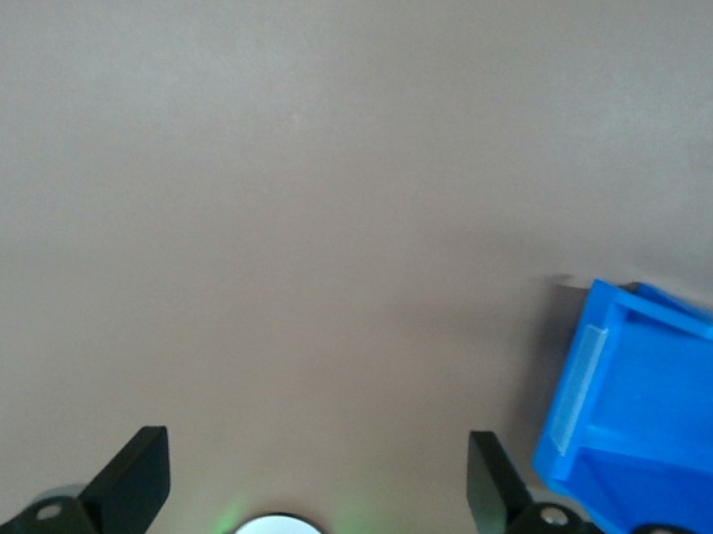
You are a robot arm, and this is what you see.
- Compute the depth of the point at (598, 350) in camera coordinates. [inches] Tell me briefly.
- Close to 21.1 inches.
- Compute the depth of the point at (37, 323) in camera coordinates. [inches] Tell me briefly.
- Close to 25.0 inches.
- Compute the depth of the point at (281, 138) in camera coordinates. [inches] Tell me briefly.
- Close to 22.4 inches.
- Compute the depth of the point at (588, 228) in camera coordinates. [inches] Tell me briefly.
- Close to 22.6 inches.
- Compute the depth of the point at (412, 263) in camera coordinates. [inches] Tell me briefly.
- Close to 23.4 inches.
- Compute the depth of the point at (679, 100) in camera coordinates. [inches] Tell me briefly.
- Close to 21.2 inches.
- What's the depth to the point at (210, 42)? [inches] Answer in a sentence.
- It's roughly 21.6 inches from the lens.
